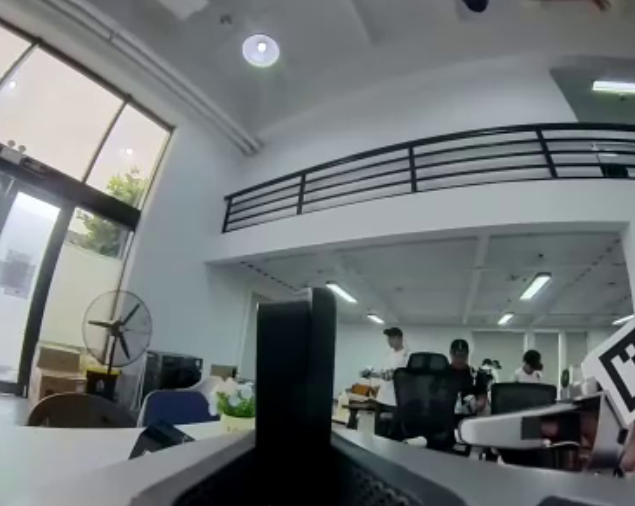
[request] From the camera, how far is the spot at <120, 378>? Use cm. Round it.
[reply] Its depth is about 234 cm.
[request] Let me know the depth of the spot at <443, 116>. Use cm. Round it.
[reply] The depth is 315 cm.
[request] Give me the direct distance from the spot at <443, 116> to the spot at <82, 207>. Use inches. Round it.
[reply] It's about 184 in.
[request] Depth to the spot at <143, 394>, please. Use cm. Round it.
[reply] Roughly 226 cm.
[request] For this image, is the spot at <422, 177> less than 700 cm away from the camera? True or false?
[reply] true
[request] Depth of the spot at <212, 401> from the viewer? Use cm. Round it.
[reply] Estimated at 67 cm.
